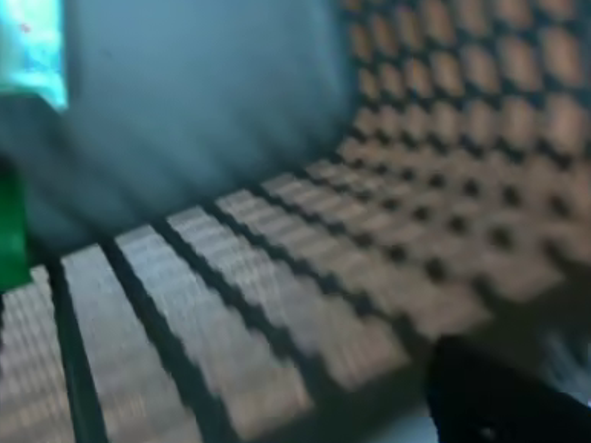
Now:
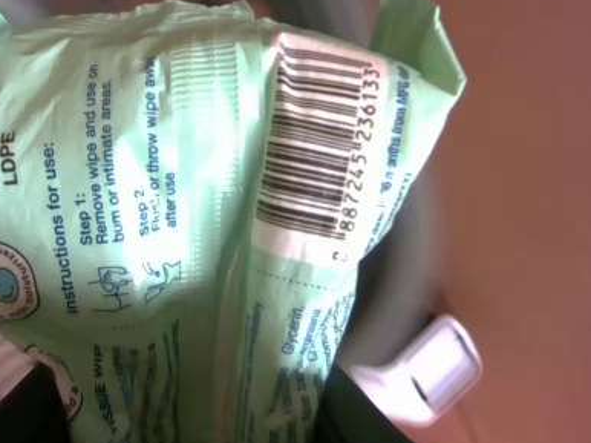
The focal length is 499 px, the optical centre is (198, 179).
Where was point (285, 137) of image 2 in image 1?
moved
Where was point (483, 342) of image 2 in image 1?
out of view
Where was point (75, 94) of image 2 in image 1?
moved
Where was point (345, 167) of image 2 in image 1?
moved
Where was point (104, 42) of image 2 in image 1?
moved
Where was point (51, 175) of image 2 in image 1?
moved
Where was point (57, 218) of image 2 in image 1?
moved
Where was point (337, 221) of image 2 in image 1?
moved
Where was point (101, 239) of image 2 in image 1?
moved
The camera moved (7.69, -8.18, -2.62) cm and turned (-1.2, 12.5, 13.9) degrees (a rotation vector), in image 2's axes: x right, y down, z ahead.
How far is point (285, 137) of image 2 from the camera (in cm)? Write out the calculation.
In image 1: it moved, so can't triangulate
Estimated depth ≈ 6.6 cm
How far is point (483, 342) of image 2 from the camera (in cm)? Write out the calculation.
In image 1: out of view, so can't triangulate
Estimated depth ≈ 63.8 cm
